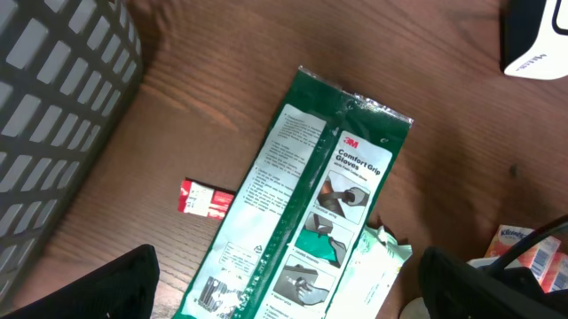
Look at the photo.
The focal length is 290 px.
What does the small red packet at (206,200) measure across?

Something like 3.1 cm.

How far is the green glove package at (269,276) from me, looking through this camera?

Estimated at 28.3 cm.

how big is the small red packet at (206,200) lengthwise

That's around 5.3 cm.

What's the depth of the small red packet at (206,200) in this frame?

30.4 cm.

